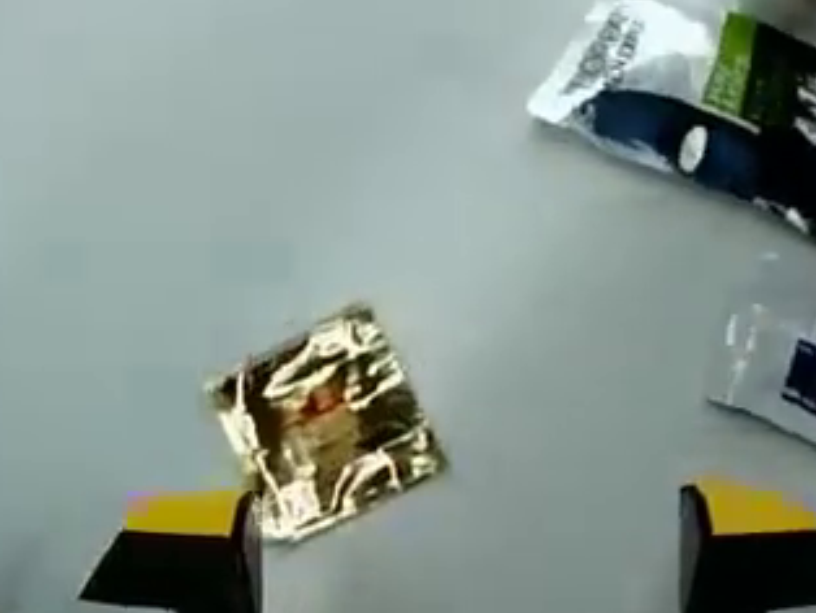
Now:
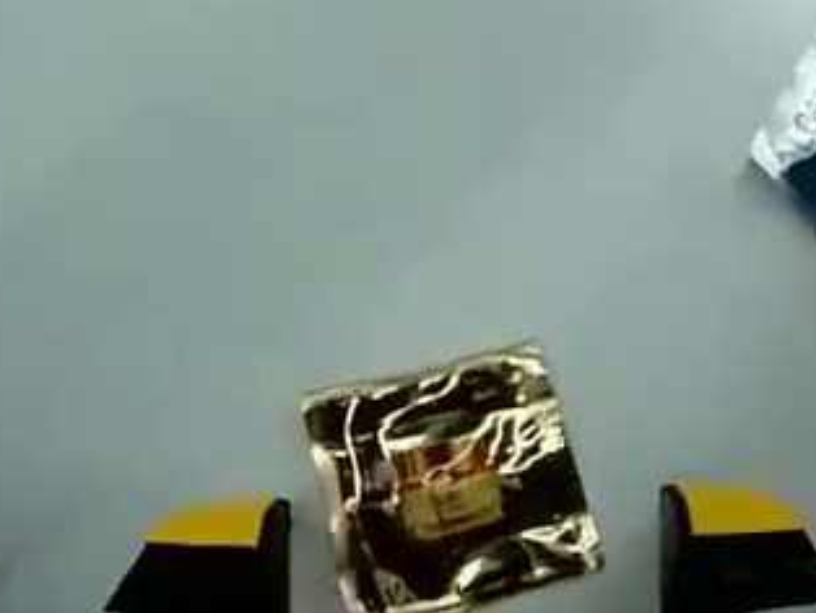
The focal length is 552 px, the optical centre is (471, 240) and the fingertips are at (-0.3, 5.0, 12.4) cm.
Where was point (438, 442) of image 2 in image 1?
[305, 389]
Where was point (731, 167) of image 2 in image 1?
[524, 121]
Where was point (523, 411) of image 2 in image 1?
[365, 354]
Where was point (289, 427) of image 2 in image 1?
[201, 404]
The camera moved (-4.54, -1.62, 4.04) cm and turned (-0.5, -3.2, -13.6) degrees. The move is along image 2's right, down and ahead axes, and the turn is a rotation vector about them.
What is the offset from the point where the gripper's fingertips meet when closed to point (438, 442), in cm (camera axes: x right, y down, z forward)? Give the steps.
In image 1: (305, 389)
Lens distortion: too large to triangulate
Depth by eye ≈ 12.9 cm
Right of the camera ≈ -0.8 cm
Down from the camera ≈ 4.9 cm
Offset = (right, down, depth) − fingertips = (-0.8, 4.9, 12.9) − (-0.3, 5.0, 12.4) = (-0.5, -0.1, 0.5) cm
Between the fingers? yes
